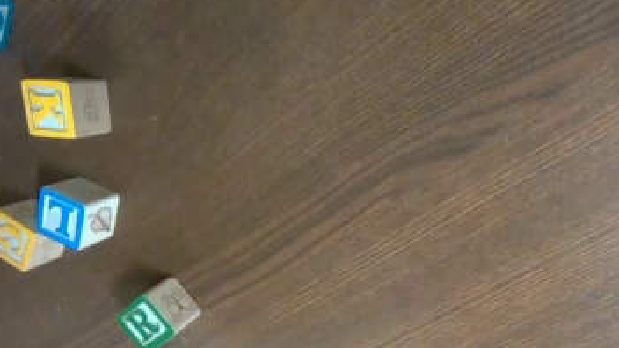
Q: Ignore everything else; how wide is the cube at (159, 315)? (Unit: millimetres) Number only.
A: 30
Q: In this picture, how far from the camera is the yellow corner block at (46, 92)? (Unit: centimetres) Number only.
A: 30.5
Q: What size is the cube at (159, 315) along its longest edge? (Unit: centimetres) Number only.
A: 4.3
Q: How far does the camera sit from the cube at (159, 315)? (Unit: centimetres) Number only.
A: 33.7
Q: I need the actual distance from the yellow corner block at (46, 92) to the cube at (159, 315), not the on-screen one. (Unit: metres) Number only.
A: 0.137
